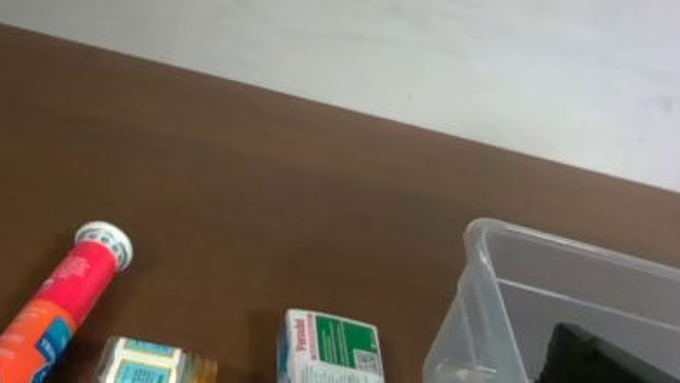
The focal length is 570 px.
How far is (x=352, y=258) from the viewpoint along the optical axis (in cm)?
41.2

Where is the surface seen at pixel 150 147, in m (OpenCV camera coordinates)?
(-0.157, -0.036, 0.451)

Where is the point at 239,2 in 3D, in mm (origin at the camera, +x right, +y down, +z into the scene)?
(-104, -195, 565)

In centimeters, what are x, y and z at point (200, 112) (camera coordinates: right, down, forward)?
(-13.3, -7.6, 52.6)

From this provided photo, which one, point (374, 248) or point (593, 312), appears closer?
point (593, 312)

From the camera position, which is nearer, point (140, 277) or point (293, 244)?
point (140, 277)

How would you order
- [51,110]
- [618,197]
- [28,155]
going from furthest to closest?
1. [618,197]
2. [51,110]
3. [28,155]

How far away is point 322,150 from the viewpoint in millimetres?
533

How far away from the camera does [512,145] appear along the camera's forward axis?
662 mm

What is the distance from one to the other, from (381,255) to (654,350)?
0.174 metres

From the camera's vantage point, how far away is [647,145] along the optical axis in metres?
0.667

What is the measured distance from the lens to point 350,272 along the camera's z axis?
0.398 metres

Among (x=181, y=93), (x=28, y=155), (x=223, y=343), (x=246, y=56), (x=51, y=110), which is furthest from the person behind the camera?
(x=246, y=56)

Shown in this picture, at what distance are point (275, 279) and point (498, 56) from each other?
371 mm

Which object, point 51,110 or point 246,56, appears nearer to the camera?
point 51,110

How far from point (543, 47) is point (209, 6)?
348 millimetres

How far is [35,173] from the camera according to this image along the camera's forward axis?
14.92 inches

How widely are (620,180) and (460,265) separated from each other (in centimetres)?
34.4

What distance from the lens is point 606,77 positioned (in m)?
0.622

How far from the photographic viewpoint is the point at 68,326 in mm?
260

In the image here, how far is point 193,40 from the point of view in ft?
1.916

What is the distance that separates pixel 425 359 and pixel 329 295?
7.0 centimetres

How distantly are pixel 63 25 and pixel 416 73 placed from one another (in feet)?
1.261
